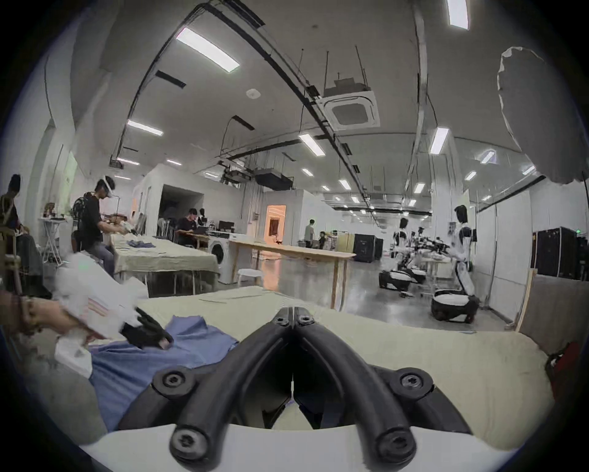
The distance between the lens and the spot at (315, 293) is 2957 millimetres.
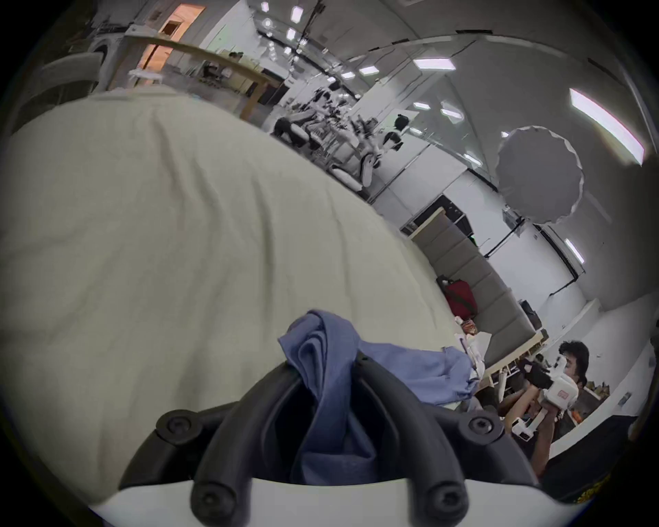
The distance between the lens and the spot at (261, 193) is 363 millimetres.
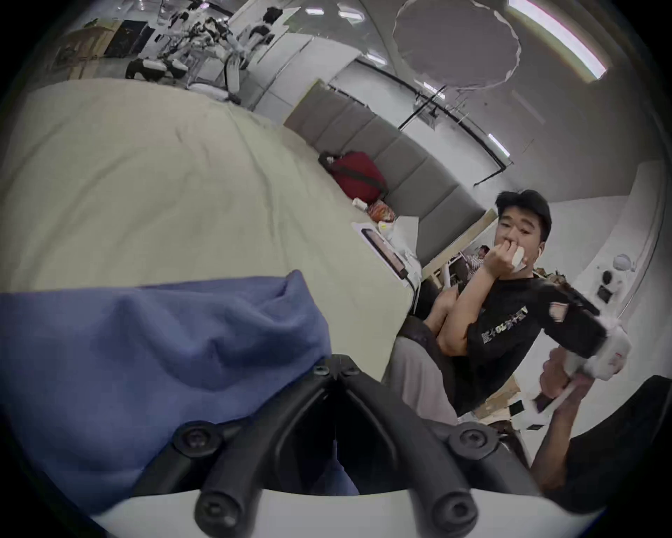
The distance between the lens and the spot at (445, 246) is 705 millimetres.
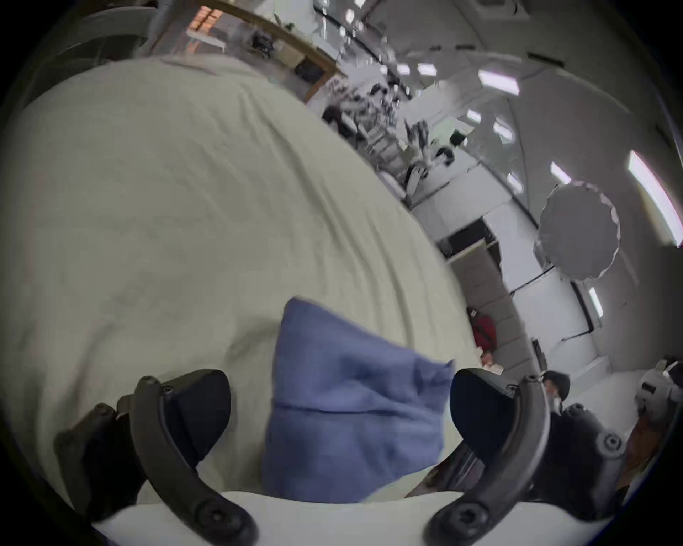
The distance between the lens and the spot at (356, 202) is 477 millimetres.
